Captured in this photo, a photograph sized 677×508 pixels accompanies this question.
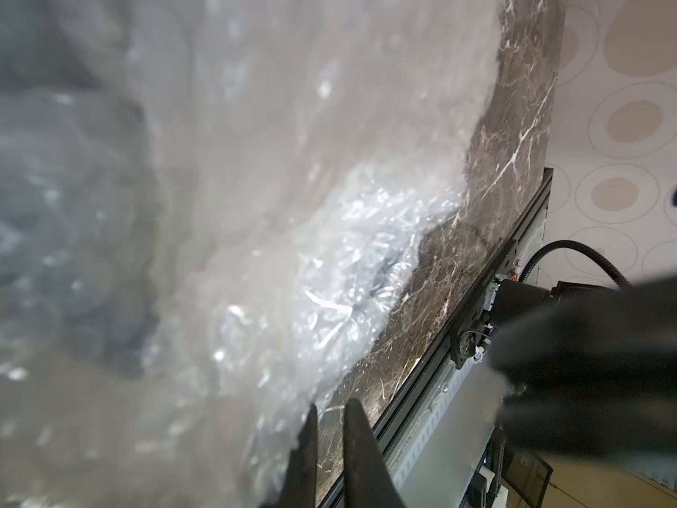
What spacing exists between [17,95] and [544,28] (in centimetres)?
48.1

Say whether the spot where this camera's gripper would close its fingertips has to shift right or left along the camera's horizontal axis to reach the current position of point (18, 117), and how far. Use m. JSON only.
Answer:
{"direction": "left", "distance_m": 0.070}

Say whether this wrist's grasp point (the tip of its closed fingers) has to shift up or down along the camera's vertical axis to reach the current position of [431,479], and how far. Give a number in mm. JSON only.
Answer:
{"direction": "down", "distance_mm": 249}

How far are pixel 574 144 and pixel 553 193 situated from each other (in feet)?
0.302

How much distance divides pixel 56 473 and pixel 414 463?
348mm

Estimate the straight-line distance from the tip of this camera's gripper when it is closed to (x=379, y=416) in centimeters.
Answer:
18.7

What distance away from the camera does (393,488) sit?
0.204ft

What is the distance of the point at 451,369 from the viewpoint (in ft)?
1.174

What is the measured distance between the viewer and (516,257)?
1.536ft

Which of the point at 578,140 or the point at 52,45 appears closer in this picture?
the point at 52,45

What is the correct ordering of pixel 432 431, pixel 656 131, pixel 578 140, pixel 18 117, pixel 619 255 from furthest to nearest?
pixel 619 255 > pixel 578 140 > pixel 656 131 > pixel 432 431 > pixel 18 117

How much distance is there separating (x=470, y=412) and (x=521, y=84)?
1.506 feet

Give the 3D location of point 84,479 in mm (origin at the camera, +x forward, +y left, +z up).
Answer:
(98, 90, -75)

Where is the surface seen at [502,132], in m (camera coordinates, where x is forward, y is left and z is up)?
(0.321, -0.181, 0.126)

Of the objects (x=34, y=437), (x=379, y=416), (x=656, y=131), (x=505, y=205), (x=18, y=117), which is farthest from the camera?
(x=656, y=131)

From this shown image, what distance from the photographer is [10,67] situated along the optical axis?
0.061m

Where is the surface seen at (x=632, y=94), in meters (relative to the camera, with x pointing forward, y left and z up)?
(0.441, -0.442, 0.226)

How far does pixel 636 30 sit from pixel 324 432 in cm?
62.4

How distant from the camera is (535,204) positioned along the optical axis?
1.663ft

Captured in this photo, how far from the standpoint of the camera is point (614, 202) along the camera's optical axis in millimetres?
524

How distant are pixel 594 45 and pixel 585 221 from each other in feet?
0.927

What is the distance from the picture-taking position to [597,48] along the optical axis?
43.8 cm

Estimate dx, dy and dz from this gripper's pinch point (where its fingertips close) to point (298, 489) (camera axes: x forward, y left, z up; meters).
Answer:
(-0.035, 0.006, 0.003)

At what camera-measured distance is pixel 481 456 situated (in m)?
0.660

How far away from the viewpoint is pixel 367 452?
0.071m

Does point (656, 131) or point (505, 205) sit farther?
point (656, 131)

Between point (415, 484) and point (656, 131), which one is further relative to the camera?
point (656, 131)
